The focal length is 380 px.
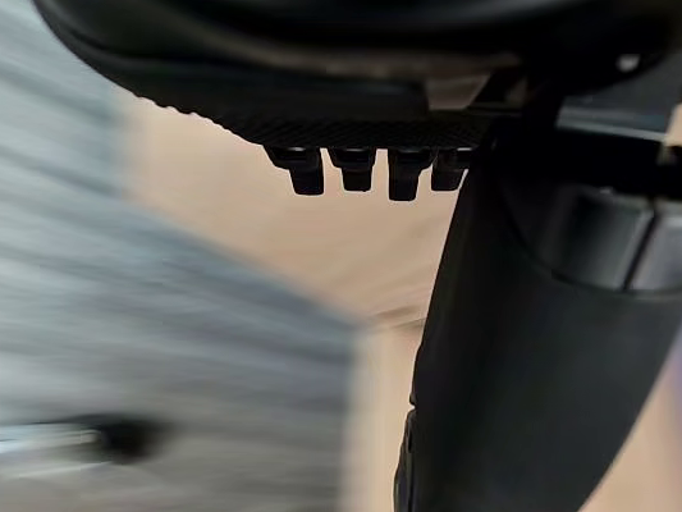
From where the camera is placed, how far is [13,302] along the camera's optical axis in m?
0.549

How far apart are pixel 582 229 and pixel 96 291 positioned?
66.7 cm

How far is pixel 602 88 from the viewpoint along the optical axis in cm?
4.4

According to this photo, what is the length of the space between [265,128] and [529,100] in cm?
4.5

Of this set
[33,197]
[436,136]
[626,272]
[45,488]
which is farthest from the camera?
[33,197]

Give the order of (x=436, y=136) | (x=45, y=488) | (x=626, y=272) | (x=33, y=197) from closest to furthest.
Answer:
(x=626, y=272) → (x=436, y=136) → (x=45, y=488) → (x=33, y=197)

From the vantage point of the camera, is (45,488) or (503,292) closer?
(503,292)

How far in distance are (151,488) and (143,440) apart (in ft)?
0.202

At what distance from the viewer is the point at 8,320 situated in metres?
0.541

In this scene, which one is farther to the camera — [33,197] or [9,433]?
[33,197]

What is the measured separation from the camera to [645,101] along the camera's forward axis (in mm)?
44

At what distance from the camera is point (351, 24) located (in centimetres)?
4.2

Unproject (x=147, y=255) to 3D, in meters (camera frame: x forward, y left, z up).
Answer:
(0.630, 0.296, 0.001)

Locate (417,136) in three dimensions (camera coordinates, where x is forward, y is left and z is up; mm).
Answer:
(68, -14, 22)

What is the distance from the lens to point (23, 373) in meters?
0.530

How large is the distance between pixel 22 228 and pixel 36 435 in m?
0.276

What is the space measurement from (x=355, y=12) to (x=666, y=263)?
0.043 meters

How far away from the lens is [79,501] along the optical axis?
0.509 m

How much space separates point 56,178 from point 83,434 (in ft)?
1.203

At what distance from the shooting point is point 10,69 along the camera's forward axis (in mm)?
636

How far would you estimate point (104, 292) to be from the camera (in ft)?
1.944

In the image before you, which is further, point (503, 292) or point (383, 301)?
point (383, 301)

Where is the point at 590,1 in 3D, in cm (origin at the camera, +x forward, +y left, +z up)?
(3.7, -2.6, 2.7)
